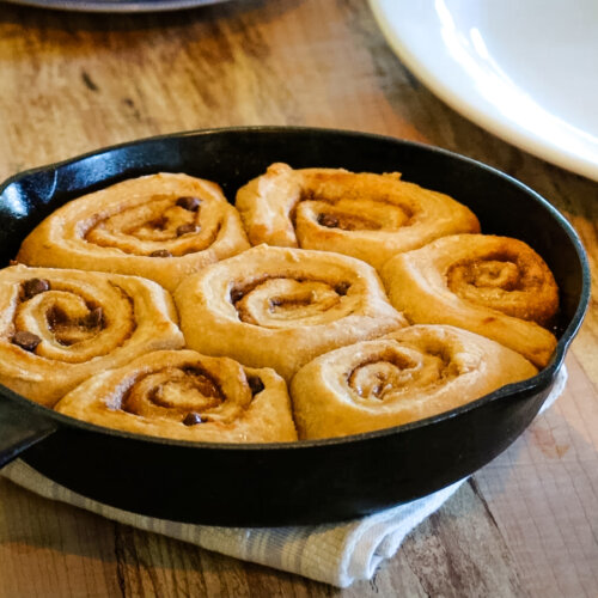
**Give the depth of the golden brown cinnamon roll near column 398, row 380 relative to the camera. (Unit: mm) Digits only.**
569

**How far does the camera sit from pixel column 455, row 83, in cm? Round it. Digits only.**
80

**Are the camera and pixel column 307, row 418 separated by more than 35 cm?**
Yep.

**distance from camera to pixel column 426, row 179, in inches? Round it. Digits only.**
27

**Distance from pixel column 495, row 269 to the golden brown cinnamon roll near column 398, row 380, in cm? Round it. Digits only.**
10

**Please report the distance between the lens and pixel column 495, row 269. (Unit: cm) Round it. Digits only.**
64

